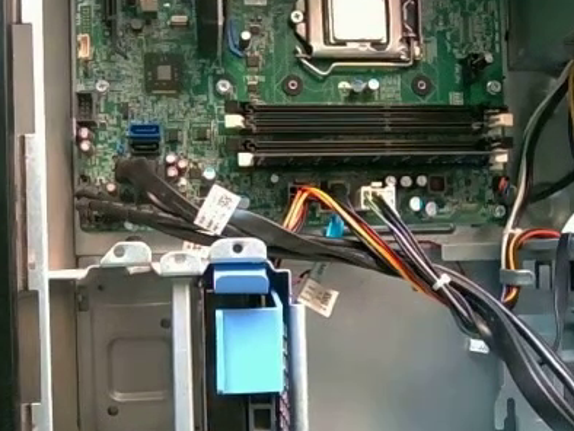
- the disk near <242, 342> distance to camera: 6.8 inches.
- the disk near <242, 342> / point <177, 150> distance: 6.5 inches.
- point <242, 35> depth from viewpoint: 12.7 inches.
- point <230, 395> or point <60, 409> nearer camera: Point <230, 395>.
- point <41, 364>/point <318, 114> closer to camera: Point <41, 364>.
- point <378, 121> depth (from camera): 12.8 inches.
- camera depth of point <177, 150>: 12.3 inches.
